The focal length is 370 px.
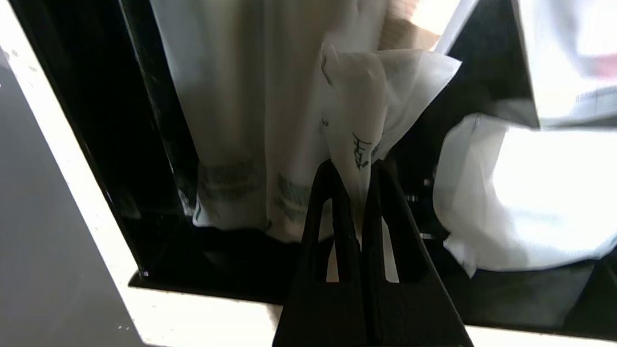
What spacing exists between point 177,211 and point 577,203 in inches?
6.43

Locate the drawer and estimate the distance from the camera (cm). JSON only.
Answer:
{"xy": [613, 302], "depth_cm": 13.9}

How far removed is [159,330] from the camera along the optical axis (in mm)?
272

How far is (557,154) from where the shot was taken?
0.12 m

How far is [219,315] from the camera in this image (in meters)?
0.25

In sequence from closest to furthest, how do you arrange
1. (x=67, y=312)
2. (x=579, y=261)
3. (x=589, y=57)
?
1. (x=589, y=57)
2. (x=579, y=261)
3. (x=67, y=312)

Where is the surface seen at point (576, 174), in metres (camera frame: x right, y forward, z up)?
(0.093, 0.123, 0.000)

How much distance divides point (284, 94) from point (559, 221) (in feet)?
0.36

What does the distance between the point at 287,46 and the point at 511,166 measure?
0.09 metres

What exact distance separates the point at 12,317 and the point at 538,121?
5.386 ft

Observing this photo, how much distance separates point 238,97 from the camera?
13.0cm

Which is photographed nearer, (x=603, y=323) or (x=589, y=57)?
(x=589, y=57)

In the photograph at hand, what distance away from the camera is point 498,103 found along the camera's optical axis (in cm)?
12.4

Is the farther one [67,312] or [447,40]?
[67,312]

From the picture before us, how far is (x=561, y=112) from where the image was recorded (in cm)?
12.0

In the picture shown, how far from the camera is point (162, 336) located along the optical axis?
277mm

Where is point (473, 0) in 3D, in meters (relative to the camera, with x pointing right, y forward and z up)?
(0.049, 0.109, 0.052)

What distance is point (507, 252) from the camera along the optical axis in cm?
13.2
